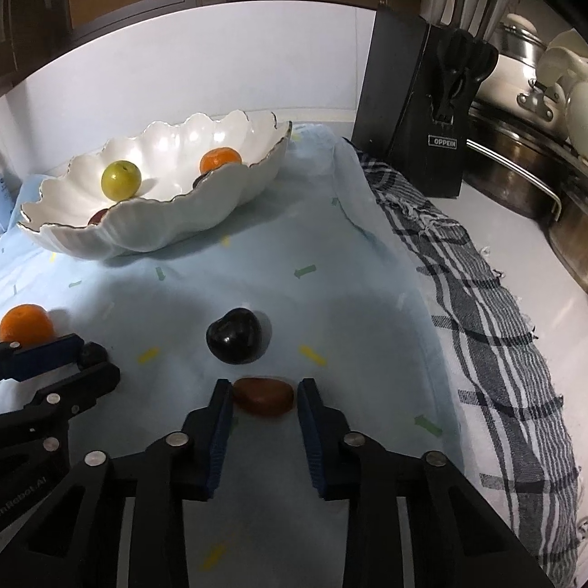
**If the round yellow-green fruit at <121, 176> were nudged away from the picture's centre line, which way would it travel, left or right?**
left

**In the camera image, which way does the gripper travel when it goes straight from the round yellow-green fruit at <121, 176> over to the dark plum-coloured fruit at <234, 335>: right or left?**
right

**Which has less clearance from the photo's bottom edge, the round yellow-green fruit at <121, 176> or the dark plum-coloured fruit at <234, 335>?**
the dark plum-coloured fruit

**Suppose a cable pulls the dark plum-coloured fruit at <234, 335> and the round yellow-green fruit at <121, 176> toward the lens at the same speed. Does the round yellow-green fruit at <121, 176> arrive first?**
no

